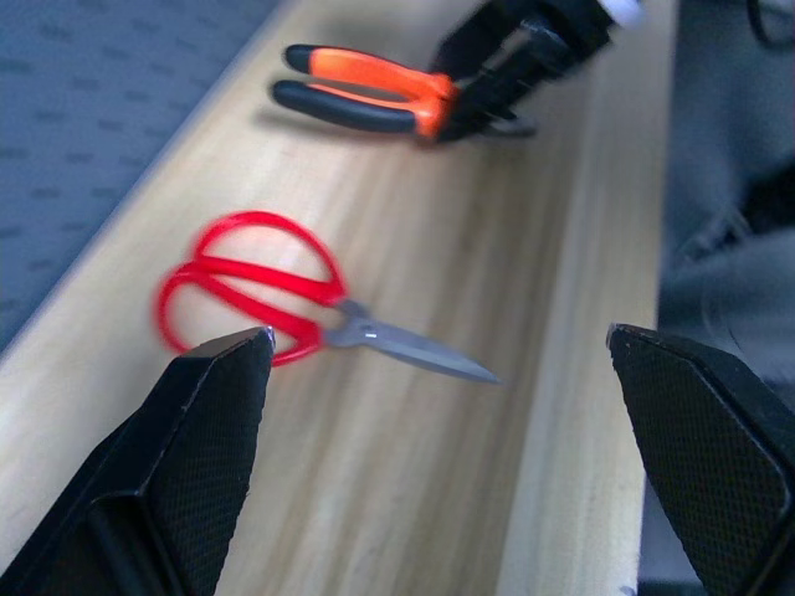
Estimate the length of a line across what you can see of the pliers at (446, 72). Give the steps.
Physical span ≈ 17.3 cm
Edge pixels: (272, 88), (585, 60)
Span in pixels = sqrt((585 - 272)^2 + (88 - 60)^2) = 314 px
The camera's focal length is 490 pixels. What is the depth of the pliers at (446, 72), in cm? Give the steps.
Depth = focal length * physical span / span in pixels = 490 * 17.3 / 314 = 27.0 cm
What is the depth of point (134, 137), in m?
0.275
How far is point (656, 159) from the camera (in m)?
0.313
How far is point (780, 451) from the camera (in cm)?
5.9
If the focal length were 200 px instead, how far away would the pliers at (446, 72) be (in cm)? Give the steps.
Depth = focal length * physical span / span in pixels = 200 * 17.3 / 314 = 11.0 cm
